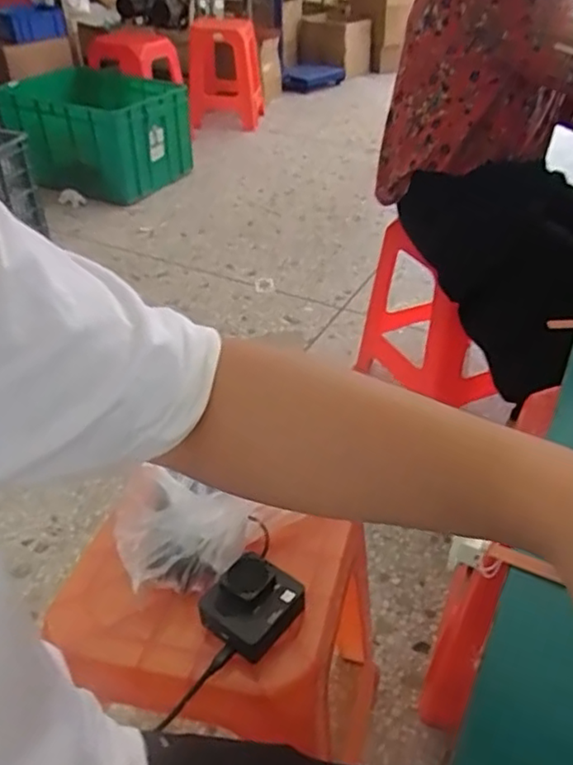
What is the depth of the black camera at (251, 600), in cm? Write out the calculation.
Endpoints: (282, 570), (221, 640)
True size: about 8.7 cm
Size in pixels = sqrt((282 - 221)^2 + (640 - 570)^2) = 93 px
Focal length: about 640 px
Depth = focal length * true size / size in pixels = 640 * 8.7 / 93 = 59.9 cm
